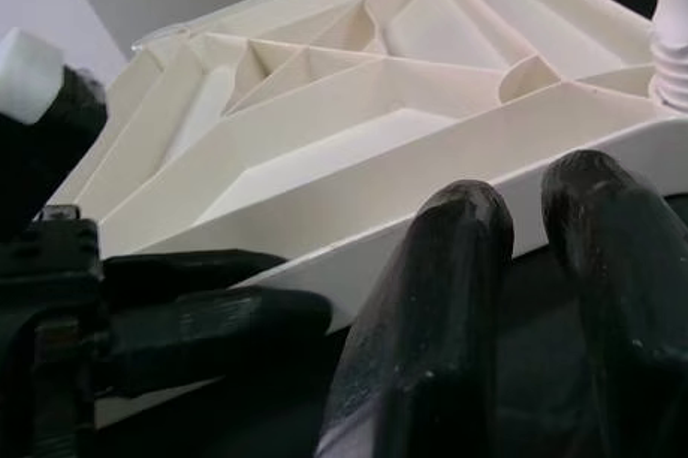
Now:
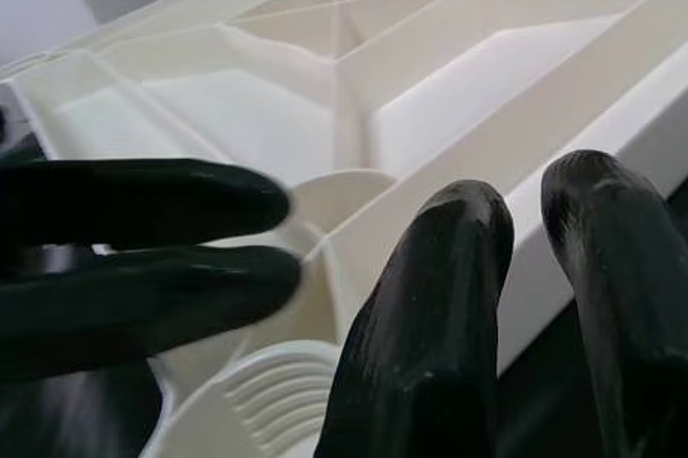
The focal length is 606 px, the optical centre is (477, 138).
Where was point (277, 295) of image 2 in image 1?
moved
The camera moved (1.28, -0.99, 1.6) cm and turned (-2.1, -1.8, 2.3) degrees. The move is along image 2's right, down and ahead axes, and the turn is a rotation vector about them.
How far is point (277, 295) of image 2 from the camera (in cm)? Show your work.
Same point in image 1: it moved, so can't triangulate
Depth ~ 12.3 cm
